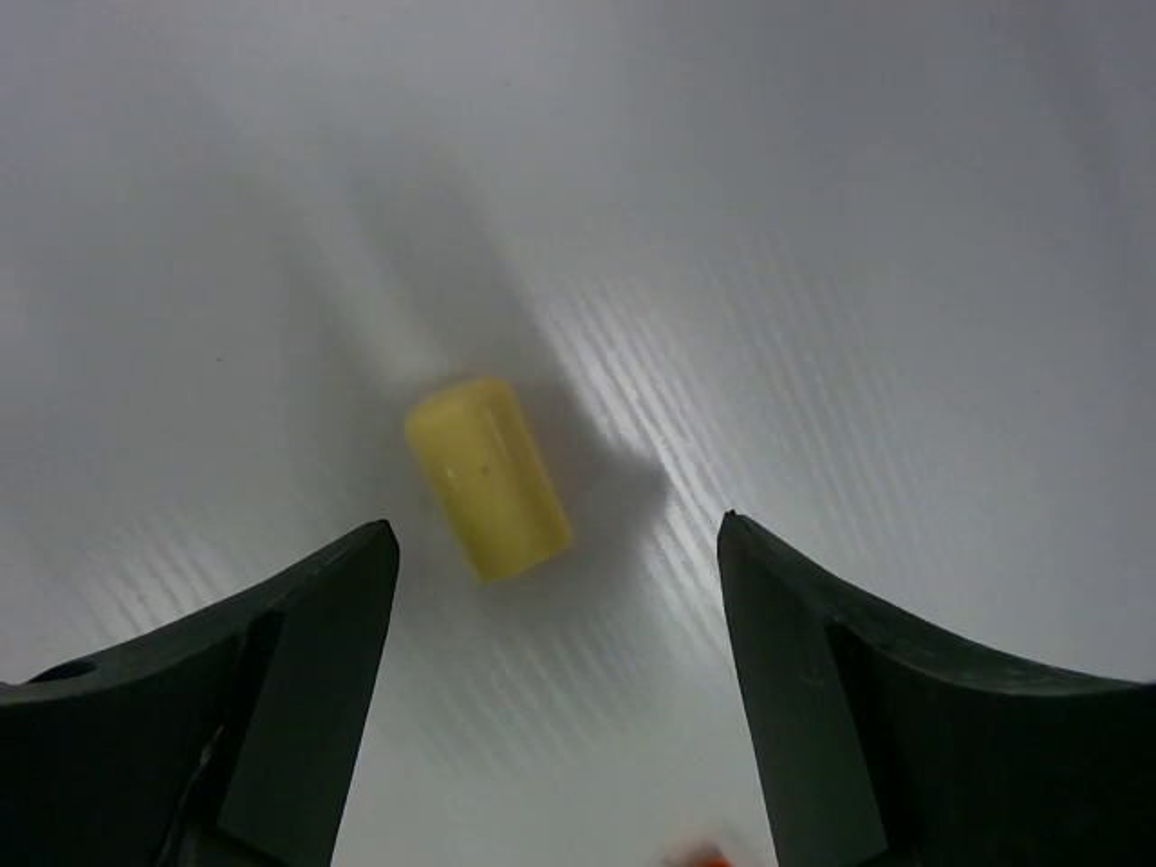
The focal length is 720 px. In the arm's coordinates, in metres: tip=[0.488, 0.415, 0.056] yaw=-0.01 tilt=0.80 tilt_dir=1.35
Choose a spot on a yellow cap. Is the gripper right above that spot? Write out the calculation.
Yellow cap: pixel (472, 441)
Spot straight below the gripper: (553, 527)
Gap right in the picture ≈ -0.017 m
Gap up in the picture ≈ 0.020 m
Picture right, in the arm's axes = (cos(yaw), sin(yaw)) = (cos(-0.01), sin(-0.01)) = (1.000, -0.010)
Picture up, in the arm's axes = (-sin(yaw), cos(yaw)) = (0.010, 1.000)
Move = gap right * picture right + gap up * picture up = -0.017 * (1.000, -0.010) + 0.020 * (0.010, 1.000) = (-0.017, 0.020) m
Goal = tip + move = (0.488, 0.415) + (-0.017, 0.020) = (0.471, 0.435) m
Distance to move = sqrt((-0.017)^2 + 0.020^2) = 0.026 m
Lined up (within 0.02 m)? 0.026 >= 0.02, so no
